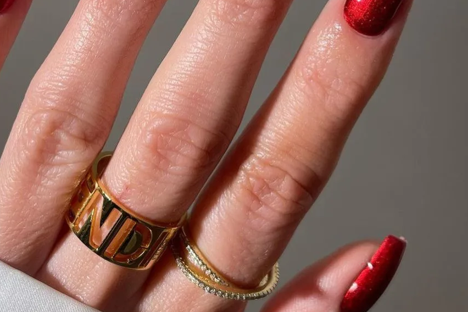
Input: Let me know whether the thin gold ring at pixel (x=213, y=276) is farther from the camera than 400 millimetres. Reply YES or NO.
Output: NO
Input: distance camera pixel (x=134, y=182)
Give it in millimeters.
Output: approximately 194 millimetres
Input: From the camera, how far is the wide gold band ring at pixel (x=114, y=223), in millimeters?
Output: approximately 192 millimetres
